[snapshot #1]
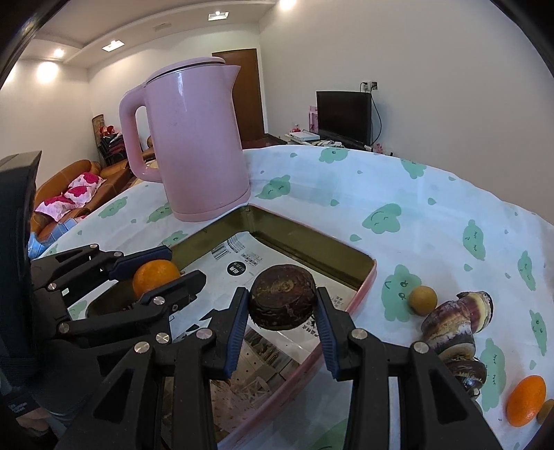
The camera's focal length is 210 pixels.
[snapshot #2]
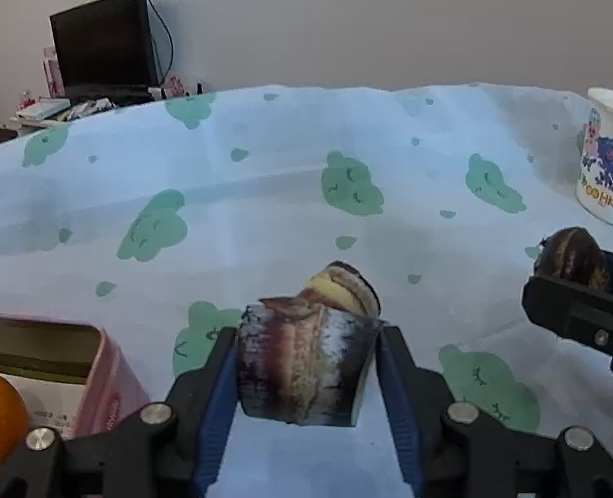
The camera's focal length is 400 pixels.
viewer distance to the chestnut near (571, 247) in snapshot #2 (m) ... 0.12
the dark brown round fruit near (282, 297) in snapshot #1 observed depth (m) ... 0.10
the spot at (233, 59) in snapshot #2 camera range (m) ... 1.40
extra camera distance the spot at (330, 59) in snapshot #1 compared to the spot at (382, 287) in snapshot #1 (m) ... 1.35
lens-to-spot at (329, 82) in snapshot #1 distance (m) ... 1.72
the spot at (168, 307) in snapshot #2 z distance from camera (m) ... 0.21
